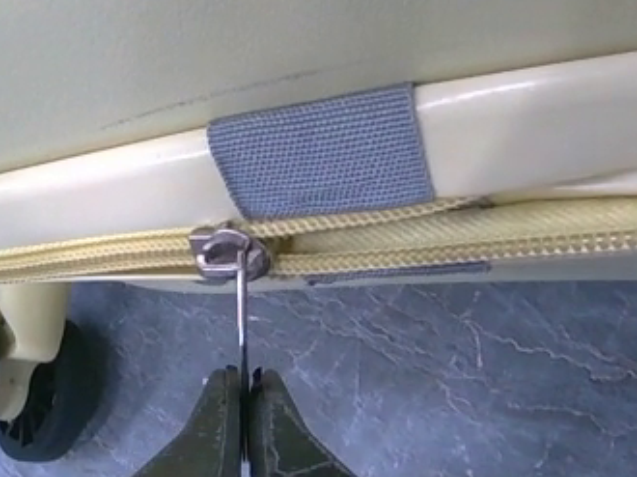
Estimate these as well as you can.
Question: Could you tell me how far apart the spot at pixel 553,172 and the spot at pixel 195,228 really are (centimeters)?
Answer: Approx. 5.8 centimeters

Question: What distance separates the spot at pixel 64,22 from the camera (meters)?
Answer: Approx. 0.092 meters

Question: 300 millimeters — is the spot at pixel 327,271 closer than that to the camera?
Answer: Yes

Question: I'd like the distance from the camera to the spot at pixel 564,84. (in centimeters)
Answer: Approx. 9.6 centimeters

